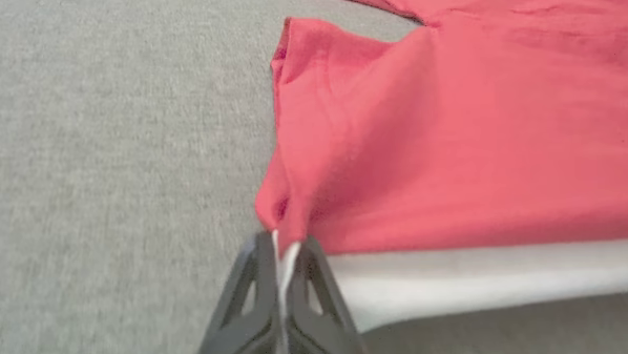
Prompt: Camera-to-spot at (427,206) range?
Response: 139 millimeters

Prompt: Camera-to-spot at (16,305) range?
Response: 110 millimeters

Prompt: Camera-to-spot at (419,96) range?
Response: 184 millimeters

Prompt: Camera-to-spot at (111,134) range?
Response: 160 millimeters

